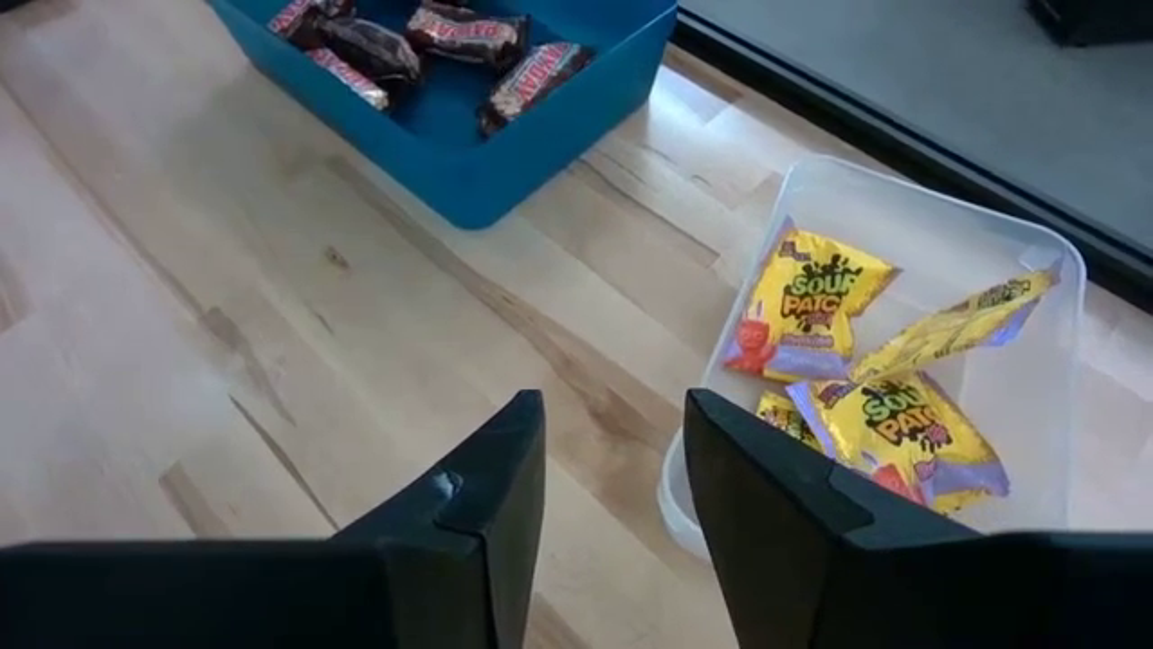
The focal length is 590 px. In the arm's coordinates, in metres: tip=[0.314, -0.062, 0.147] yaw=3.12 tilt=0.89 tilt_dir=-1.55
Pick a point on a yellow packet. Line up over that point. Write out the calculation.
Yellow packet: at (890, 426)
Spot straight below the gripper: (617, 557)
Offset right in the image ≈ 0.114 m
Offset up in the image ≈ 0.046 m
Image right, in the arm's axes = (cos(yaw), sin(yaw)) = (cos(3.12), sin(3.12)) = (-1.000, 0.022)
Image up, in the arm's axes = (-sin(yaw), cos(yaw)) = (-0.022, -1.000)
Move = offset right × image right + offset up × image up = 0.114 × (-1.000, 0.022) + 0.046 × (-0.022, -1.000) = (-0.115, -0.043) m
Goal = tip + move = (0.314, -0.062) + (-0.115, -0.043) = (0.199, -0.105) m
Length of the move = √((-0.115)² + (-0.043)²) = 0.123 m
Lined up before the move (within 0.02 m)? 0.123 ≥ 0.02, so no
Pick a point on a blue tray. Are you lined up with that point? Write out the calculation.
Blue tray: at (471, 177)
Spot straight below the gripper: (617, 557)
Offset right in the image ≈ -0.068 m
Offset up in the image ≈ 0.167 m
Image right, in the arm's axes = (cos(yaw), sin(yaw)) = (cos(3.12), sin(3.12)) = (-1.000, 0.022)
Image up, in the arm's axes = (-sin(yaw), cos(yaw)) = (-0.022, -1.000)
Move = offset right × image right + offset up × image up = -0.068 × (-1.000, 0.022) + 0.167 × (-0.022, -1.000) = (0.064, -0.168) m
Goal = tip + move = (0.314, -0.062) + (0.064, -0.168) = (0.378, -0.230) m
Length of the move = √(0.064² + (-0.168)²) = 0.180 m
Lined up (within 0.02 m)? 0.180 ≥ 0.02, so no
